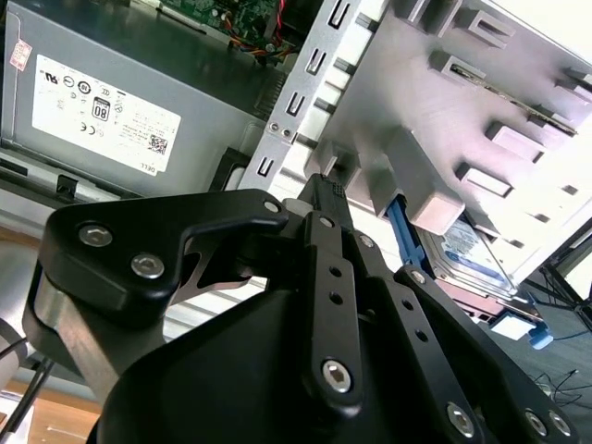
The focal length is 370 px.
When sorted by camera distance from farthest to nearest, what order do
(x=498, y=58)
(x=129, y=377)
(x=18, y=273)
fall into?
(x=18, y=273)
(x=498, y=58)
(x=129, y=377)

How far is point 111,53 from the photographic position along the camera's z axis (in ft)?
0.607

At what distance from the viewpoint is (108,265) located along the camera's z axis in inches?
2.77

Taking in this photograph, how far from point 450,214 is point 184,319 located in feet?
1.304

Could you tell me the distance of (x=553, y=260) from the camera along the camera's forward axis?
1.274 meters

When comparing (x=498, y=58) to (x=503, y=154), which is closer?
(x=498, y=58)

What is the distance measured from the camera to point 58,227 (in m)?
0.074

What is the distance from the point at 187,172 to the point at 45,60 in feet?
0.296

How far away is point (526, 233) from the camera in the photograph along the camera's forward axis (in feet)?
1.374

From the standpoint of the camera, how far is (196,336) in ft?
0.227

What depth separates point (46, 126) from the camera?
206 mm

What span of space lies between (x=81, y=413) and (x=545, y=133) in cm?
102.9

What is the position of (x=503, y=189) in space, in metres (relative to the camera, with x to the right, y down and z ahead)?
(0.214, -0.032, 0.373)

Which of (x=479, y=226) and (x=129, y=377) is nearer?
(x=129, y=377)

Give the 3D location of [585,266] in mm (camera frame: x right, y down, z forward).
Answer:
(1012, 164, 1263)

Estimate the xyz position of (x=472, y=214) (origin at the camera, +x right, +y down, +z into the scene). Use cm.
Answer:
(18.4, -0.6, 37.9)

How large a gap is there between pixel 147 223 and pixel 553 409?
10.4cm

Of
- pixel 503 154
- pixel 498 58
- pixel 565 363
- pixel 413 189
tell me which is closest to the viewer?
pixel 413 189

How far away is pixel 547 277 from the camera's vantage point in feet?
4.195

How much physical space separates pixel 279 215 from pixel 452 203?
165 millimetres

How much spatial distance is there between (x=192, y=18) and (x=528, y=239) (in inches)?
16.64

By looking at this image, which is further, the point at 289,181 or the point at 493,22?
the point at 289,181

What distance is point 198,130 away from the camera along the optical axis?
20.5 centimetres
